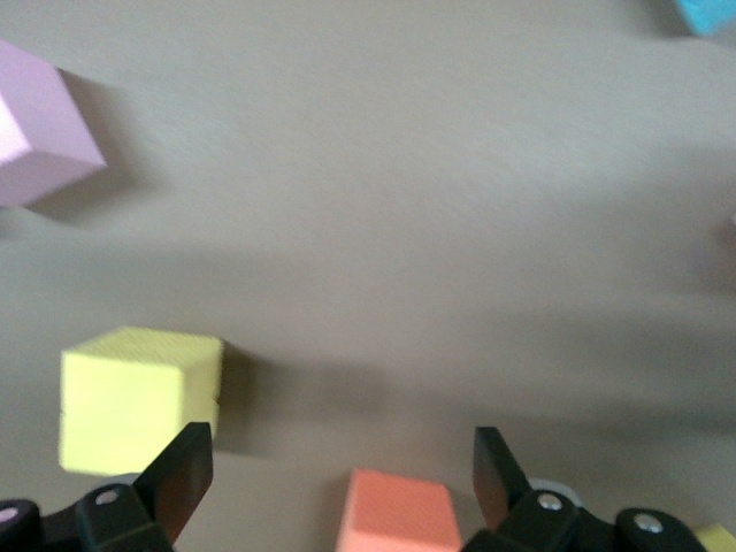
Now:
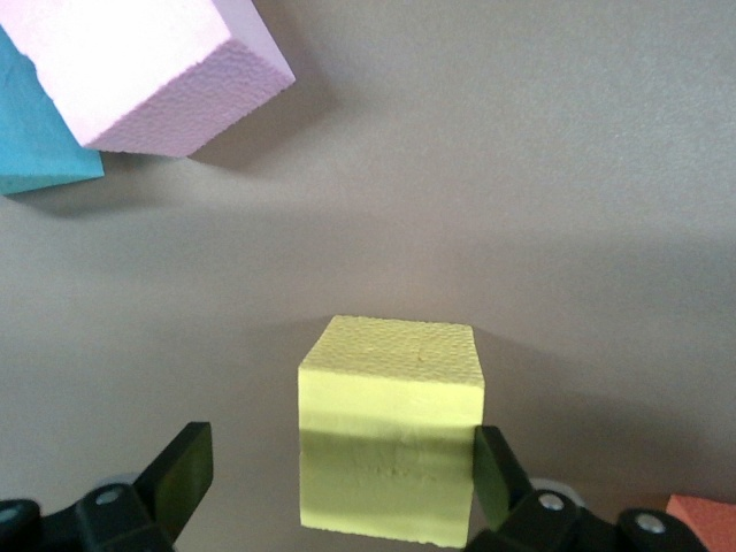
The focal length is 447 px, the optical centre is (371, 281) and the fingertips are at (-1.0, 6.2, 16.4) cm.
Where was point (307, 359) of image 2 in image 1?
[74, 348]
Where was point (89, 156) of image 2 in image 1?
out of view
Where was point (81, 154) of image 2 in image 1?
out of view
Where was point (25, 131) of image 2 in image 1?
out of view
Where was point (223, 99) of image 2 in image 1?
[43, 176]
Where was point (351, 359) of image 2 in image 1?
[107, 350]
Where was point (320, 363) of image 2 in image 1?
[81, 351]
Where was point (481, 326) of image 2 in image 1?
[232, 341]
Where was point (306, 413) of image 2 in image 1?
[67, 385]
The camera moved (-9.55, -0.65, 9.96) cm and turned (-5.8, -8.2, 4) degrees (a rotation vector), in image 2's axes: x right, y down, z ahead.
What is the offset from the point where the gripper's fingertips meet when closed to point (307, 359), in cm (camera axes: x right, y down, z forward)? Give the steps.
Match in image 1: (74, 348)
Lens distortion: small
With the camera's turn undone = (74, 348) rotated by (5.8, 8.2, -4) degrees = (165, 315)
Disparity in x = 165 - 307 = -142 px
Pixels from centre = 165 - 371 = -206 px
Depth = (focal length * move right - pixels from centre * move ahead) / disparity = (447 * (-9.55) - (-206) * 9.96) / (-142) = (-4268.85 - (-2051.76)) / (-142) = -2217.09 / (-142) = 15.6 cm
Right of the camera = (x - centre x) * depth / focal length = (307 - 371) * 15.6 / 447 = -2.2 cm
Down from the camera = (y - centre y) * depth / focal length = (359 - 281) * 15.6 / 447 = 2.7 cm
Offset = (right, down, depth) - fingertips = (-2.2, 2.7, 15.6) - (-1.0, 6.2, 16.4) = (-1.2, -3.5, -0.8) cm
If I closed now, would that point be between the fingertips? no
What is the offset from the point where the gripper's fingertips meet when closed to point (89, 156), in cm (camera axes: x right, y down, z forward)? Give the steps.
Match in image 1: out of view, so can't triangulate
Estimated depth: about 19.1 cm
Right of the camera: about -12.2 cm
Down from the camera: about -5.4 cm
Offset = (right, down, depth) - fingertips = (-12.2, -5.4, 19.1) - (-1.0, 6.2, 16.4) = (-11.2, -11.6, 2.7) cm
If I closed now, would that point be between the fingertips? no
